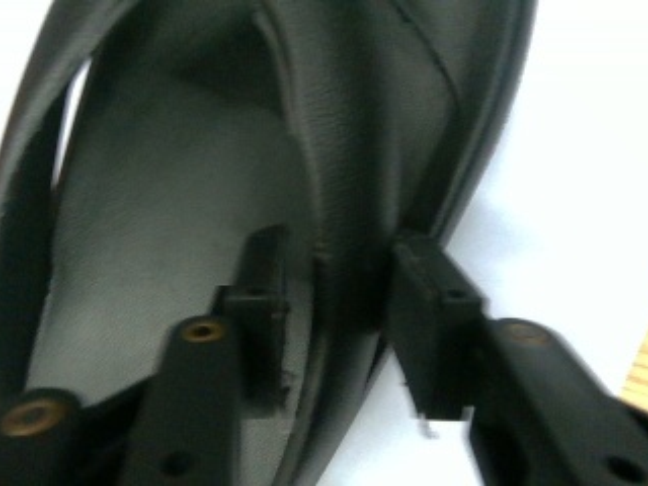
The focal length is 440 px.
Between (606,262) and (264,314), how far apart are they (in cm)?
12.3

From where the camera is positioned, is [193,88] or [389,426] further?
[389,426]

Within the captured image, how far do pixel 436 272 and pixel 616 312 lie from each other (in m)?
0.101

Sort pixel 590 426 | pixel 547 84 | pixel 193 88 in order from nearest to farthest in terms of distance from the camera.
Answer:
pixel 590 426 → pixel 193 88 → pixel 547 84

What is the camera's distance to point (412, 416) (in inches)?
5.95

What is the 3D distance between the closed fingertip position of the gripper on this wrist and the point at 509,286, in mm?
68

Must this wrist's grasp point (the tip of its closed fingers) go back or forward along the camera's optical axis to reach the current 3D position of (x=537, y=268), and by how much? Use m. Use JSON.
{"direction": "forward", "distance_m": 0.033}

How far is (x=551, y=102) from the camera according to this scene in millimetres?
141

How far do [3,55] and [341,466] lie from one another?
0.179 meters

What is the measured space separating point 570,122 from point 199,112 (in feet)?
0.369

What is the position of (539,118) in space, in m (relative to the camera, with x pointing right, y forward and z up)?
(0.067, 0.141, 0.039)

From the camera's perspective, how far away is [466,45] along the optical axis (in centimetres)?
9.7

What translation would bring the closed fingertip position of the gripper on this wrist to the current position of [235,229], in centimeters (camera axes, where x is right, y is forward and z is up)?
(-2.4, 0.2, 1.0)

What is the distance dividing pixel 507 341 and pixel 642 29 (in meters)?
0.125

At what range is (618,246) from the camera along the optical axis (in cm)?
14.6

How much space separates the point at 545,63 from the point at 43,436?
156mm

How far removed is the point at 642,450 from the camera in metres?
0.050

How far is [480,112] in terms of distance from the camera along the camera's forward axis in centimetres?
9.6

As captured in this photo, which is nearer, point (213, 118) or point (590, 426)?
point (590, 426)

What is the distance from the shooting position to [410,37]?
0.099m

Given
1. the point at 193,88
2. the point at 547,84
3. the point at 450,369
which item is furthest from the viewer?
the point at 547,84

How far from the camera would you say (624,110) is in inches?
5.56

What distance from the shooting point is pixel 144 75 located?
0.100 meters

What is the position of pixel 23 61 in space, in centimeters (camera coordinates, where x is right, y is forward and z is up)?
(-9.9, 13.7, 6.0)

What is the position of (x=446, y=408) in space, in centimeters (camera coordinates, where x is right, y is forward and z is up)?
(2.1, 7.6, -2.8)

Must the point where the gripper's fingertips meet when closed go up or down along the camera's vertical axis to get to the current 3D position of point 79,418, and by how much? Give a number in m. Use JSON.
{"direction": "down", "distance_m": 0.017}

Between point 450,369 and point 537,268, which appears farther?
point 537,268
